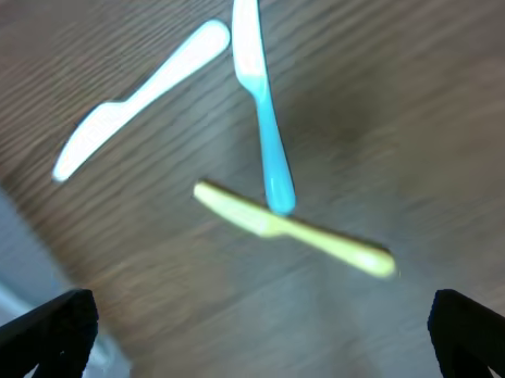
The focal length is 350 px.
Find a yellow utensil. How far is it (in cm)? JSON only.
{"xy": [367, 256], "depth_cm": 29.2}
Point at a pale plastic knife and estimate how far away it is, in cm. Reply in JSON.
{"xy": [206, 45], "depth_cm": 25.1}
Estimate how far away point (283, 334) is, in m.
0.322
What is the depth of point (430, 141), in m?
0.264
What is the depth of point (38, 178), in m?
0.291
